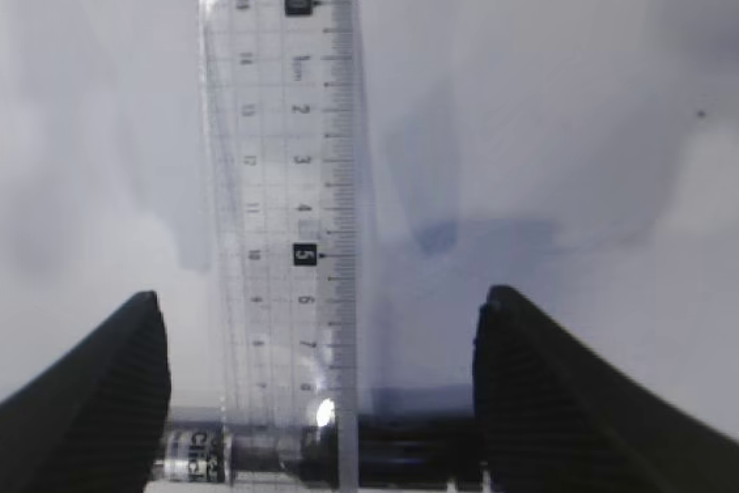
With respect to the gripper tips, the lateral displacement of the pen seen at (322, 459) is 1 mm right.
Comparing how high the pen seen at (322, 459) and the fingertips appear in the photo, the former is lower.
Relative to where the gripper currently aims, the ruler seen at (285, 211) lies 6 mm left and 11 mm up.
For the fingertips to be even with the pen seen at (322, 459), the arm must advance 6 mm.
